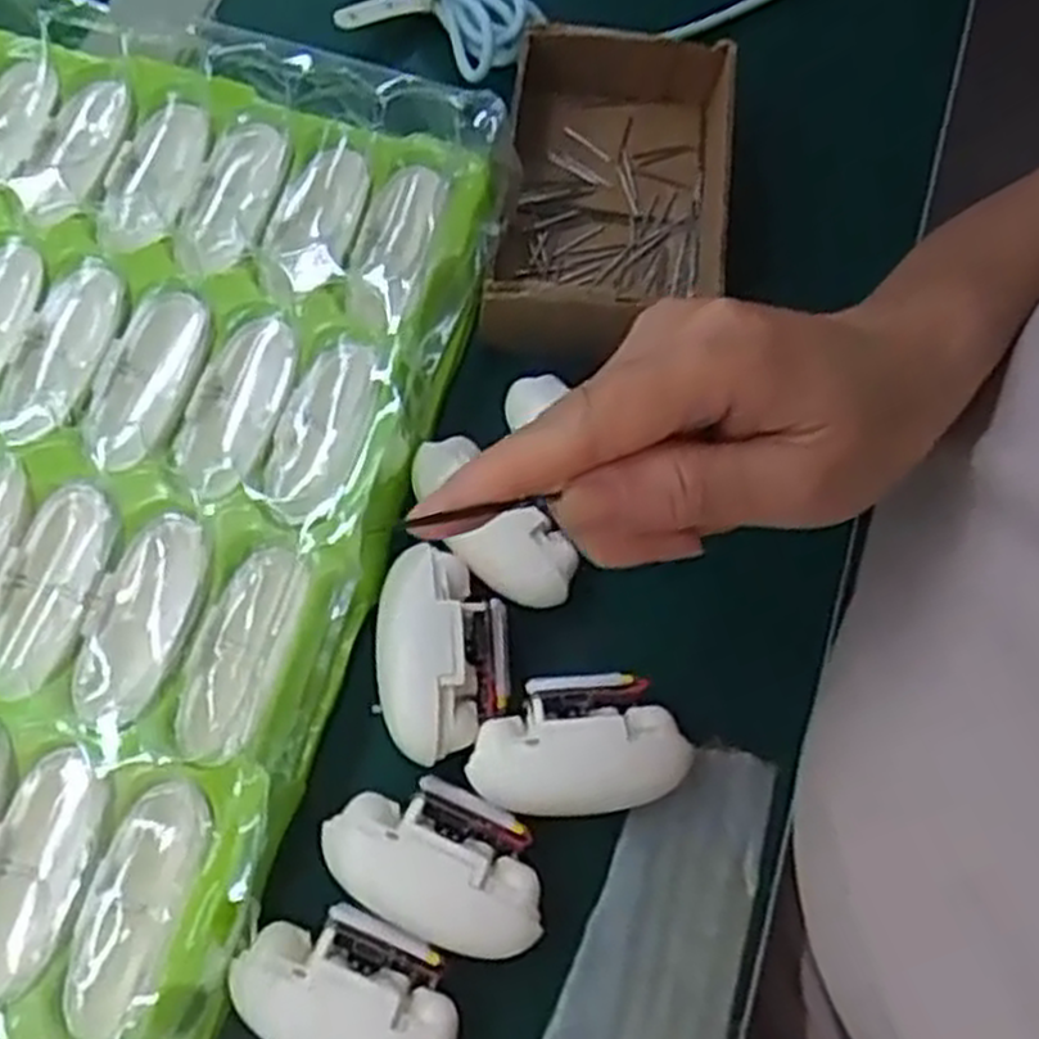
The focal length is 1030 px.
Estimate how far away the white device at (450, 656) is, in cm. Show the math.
Endpoints: (427, 544), (427, 768)
Physical size ≈ 6.9 cm
Size in the image = 768 - 544 = 224 px
Depth = focal length · physical size / size in the image = 1030 · 6.9 / 224 = 31.7 cm
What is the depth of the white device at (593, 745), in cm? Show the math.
Endpoints: (465, 764), (694, 751)
Physical size ≈ 7.0 cm
Size in the image = √((694 - 465)² + (764 - 751)²) = 229 px
Depth = focal length · physical size / size in the image = 1030 · 7.0 / 229 = 31.5 cm
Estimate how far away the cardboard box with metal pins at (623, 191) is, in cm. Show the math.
Endpoints: (594, 28), (594, 361)
Physical size ≈ 12.3 cm
Size in the image = 361 - 28 = 333 px
Depth = focal length · physical size / size in the image = 1030 · 12.3 / 333 = 38.0 cm
